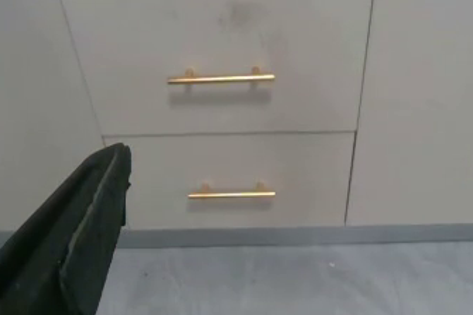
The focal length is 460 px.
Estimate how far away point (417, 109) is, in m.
0.745
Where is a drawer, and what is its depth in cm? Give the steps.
Location: (290, 33)
Edge pixels: (82, 65), (363, 59)
Size in pixels = sqrt((363 - 82)^2 + (65 - 59)^2) = 281 px
Actual size: about 40.8 cm
Distance = focal length * actual size / size in pixels = 460 * 40.8 / 281 = 66.8 cm
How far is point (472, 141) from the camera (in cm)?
80.0
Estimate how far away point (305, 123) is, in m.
0.749
